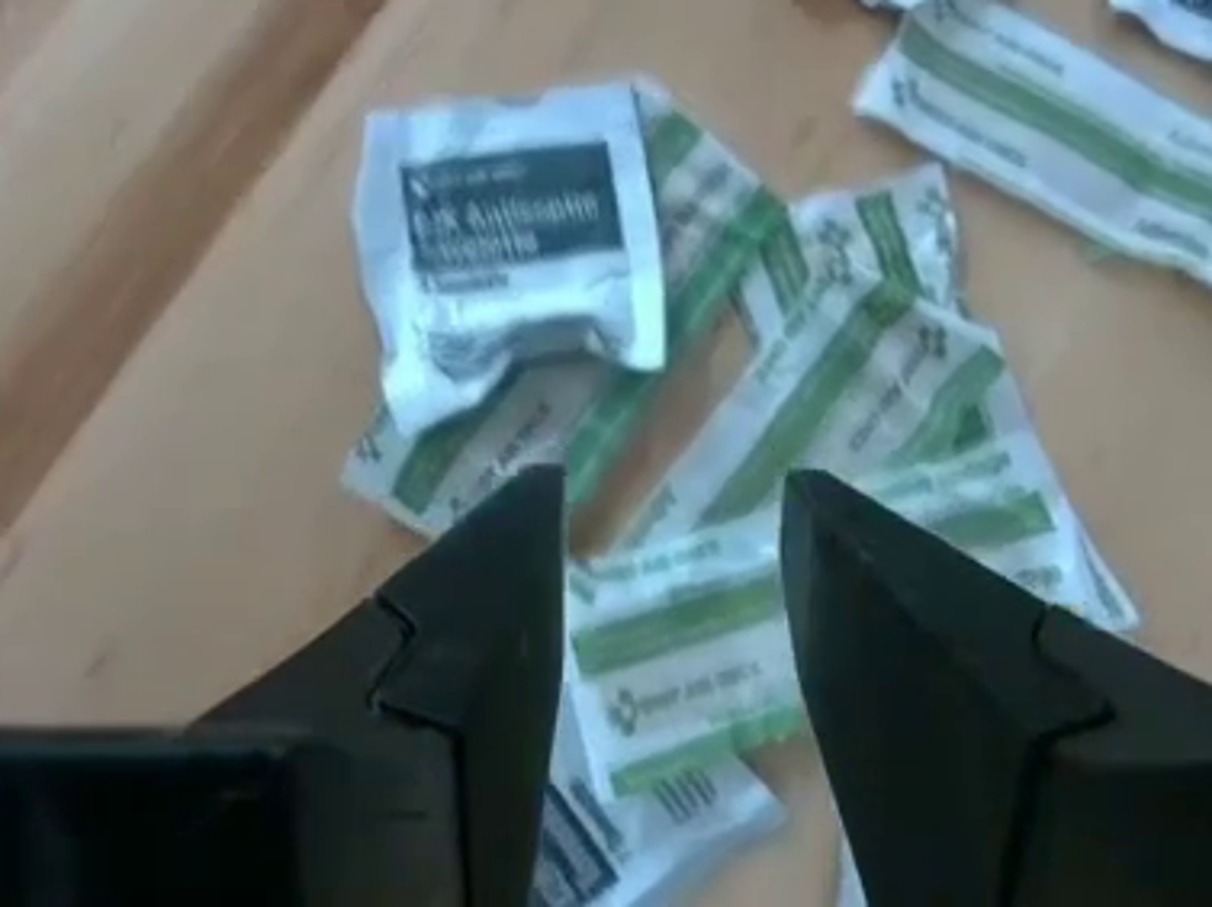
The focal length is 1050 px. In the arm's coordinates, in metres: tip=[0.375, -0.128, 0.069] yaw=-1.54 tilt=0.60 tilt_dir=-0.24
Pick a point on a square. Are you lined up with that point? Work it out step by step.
Square: pixel (506, 236)
Where the gripper would land if lowered straight down: (573, 546)
Gap right in the picture ~ -0.012 m
Gap up in the picture ~ 0.050 m
Picture right, in the arm's axes = (cos(yaw), sin(yaw)) = (cos(-1.54), sin(-1.54)) = (0.031, -1.000)
Picture up, in the arm's axes = (-sin(yaw), cos(yaw)) = (1.000, 0.031)
Move = gap right * picture right + gap up * picture up = -0.012 * (0.031, -1.000) + 0.050 * (1.000, 0.031) = (0.050, 0.014) m
Target = tip + move = (0.375, -0.128) + (0.050, 0.014) = (0.425, -0.114) m
Distance to move = sqrt(0.050**2 + 0.014**2) = 0.052 m
Lined up (within 0.02 m)? 0.052 >= 0.02, so no
